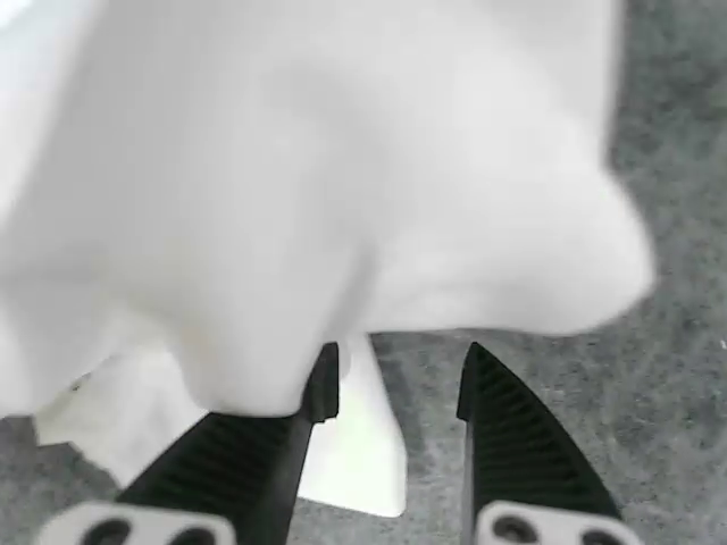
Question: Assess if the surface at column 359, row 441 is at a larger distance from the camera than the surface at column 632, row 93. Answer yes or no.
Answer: yes

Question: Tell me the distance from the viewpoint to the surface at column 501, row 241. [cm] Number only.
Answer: 14.1

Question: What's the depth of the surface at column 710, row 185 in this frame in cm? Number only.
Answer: 14.4

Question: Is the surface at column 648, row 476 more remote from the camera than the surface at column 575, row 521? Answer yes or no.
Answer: yes

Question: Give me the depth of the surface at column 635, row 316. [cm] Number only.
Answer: 16.1

